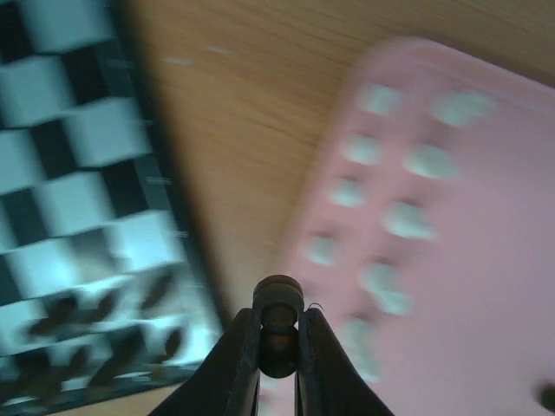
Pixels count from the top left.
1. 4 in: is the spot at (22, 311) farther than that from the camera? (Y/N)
Y.
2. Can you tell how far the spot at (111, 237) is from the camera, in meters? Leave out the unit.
0.196
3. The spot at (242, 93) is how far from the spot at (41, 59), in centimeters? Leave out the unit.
10.9
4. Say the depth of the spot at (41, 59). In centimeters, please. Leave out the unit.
18.0
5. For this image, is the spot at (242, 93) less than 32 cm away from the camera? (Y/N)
Y.
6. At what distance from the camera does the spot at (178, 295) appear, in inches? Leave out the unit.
7.9
